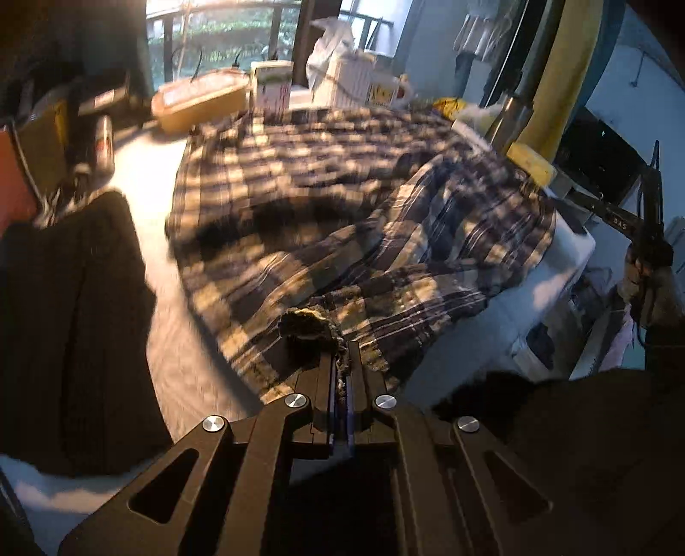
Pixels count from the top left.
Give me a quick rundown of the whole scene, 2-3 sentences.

A black gripper is holding the edge of a garment spread over a light-coloured table. Assorted containers and household items are lined up along the back of the table, near a window with a railing outside. On the right, a hand is holding another black device.

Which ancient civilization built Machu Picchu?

Machu Picchu was built by the Inca in the 15th century.

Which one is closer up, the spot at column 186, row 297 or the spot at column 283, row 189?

spot at column 186, row 297

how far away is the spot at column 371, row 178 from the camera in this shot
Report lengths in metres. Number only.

0.275

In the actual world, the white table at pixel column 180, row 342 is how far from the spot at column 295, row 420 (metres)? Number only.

0.120

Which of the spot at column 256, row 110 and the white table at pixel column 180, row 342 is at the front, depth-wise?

white table at pixel column 180, row 342

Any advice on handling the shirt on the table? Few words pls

Pinch the edge, lift slowly, avoid snagging.

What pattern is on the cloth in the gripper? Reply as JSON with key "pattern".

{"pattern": "plaid"}

